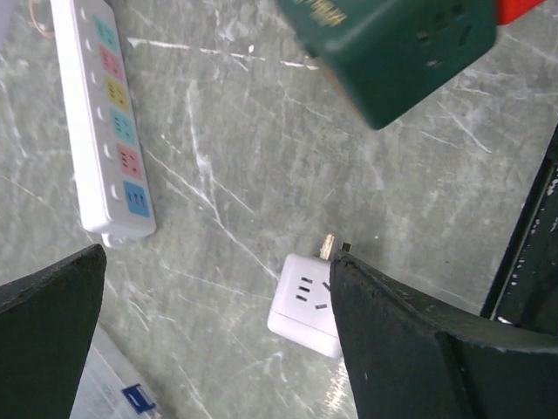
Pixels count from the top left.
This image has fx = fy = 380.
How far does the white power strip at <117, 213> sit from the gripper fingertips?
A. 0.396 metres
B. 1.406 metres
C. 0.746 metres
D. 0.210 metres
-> D
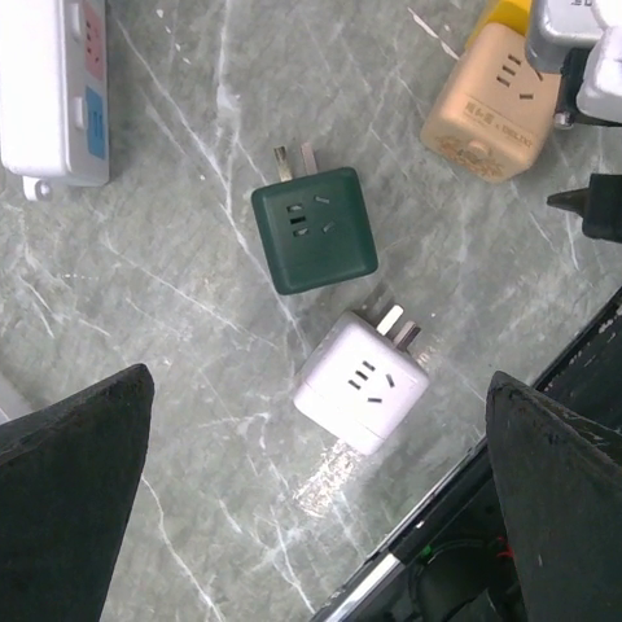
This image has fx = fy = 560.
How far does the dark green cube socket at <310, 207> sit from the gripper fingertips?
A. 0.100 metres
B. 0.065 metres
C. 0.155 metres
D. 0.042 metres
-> C
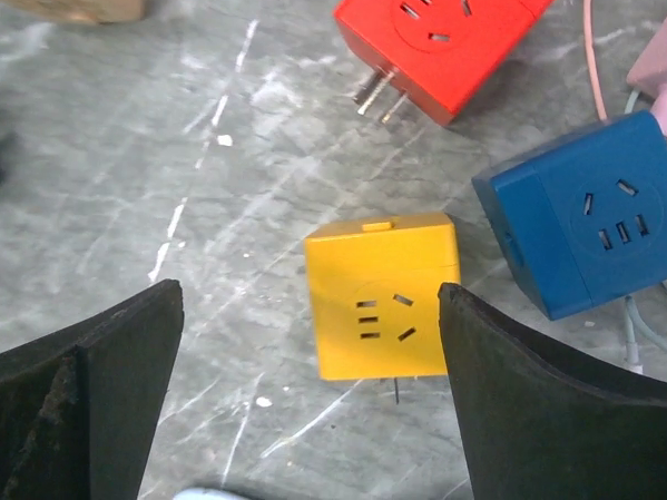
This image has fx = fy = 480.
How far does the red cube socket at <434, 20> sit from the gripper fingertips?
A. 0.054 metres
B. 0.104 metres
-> B
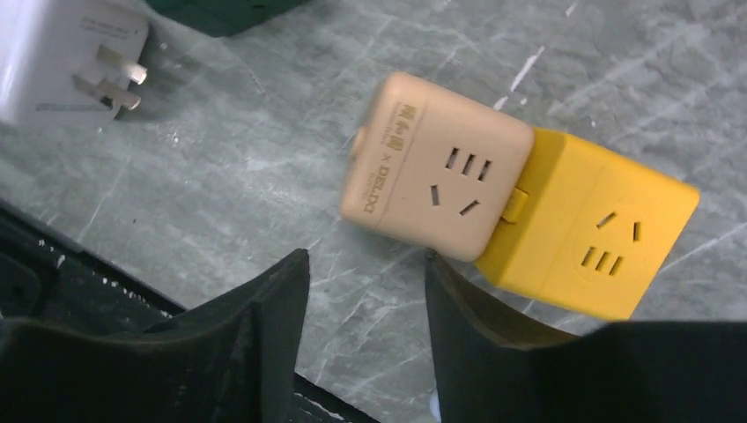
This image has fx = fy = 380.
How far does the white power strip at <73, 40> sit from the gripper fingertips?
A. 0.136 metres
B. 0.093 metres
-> A
